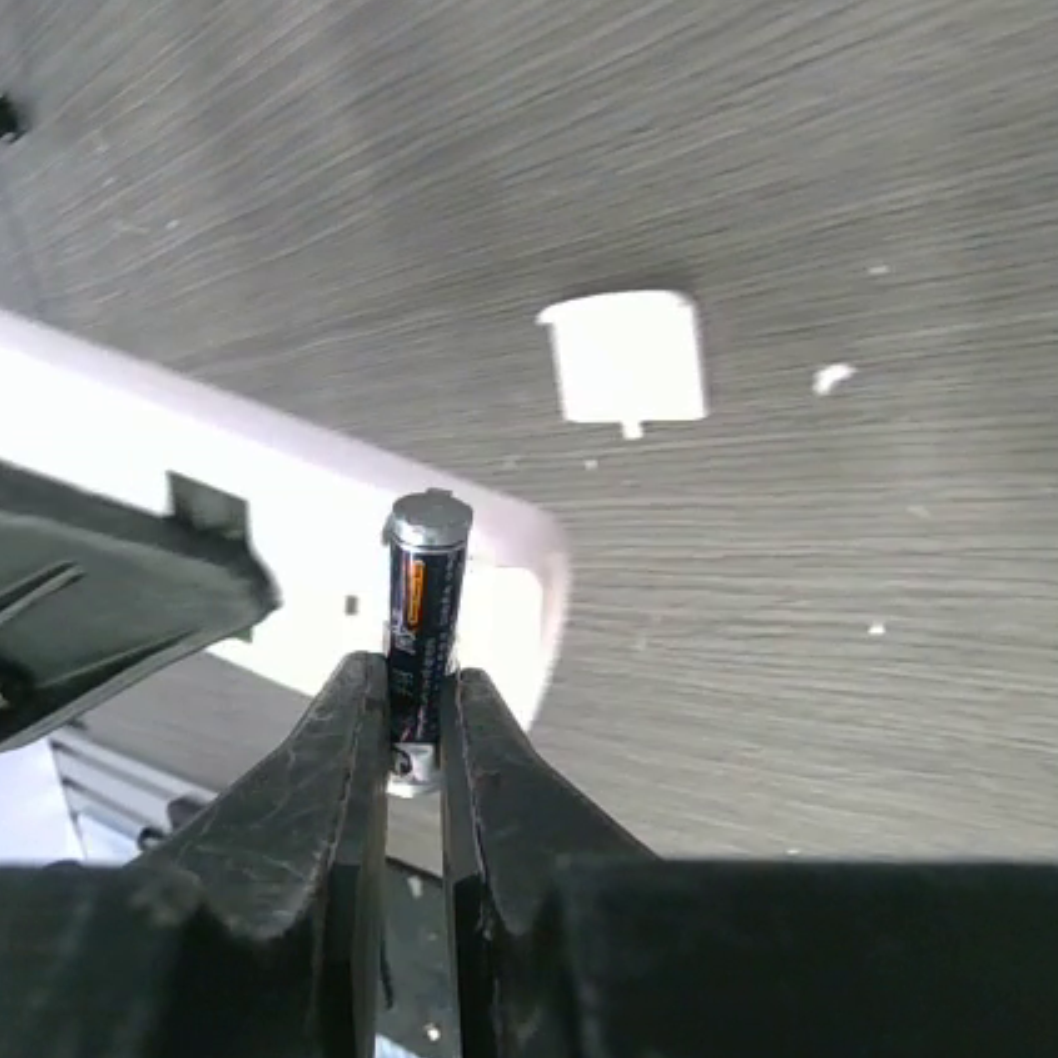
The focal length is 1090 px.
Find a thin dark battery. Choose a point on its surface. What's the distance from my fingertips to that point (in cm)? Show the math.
Where the fingertips would meet: pixel (416, 676), depth ≈ 14.9 cm
Thin dark battery: pixel (428, 518), depth ≈ 13.1 cm
Forward = object depth − fingertip depth = 13.1 − 14.9 = -1.8 cm
Right of the fingertips ≈ 0.2 cm
Down from the fingertips ≈ -2.1 cm
Distance = √(forward² + right² + down²) = √((-1.8)² + 0.2² + (-2.1)²) = 2.8 cm
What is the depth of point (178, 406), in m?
0.178
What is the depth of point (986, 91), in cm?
21.2
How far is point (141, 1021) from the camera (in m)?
0.034
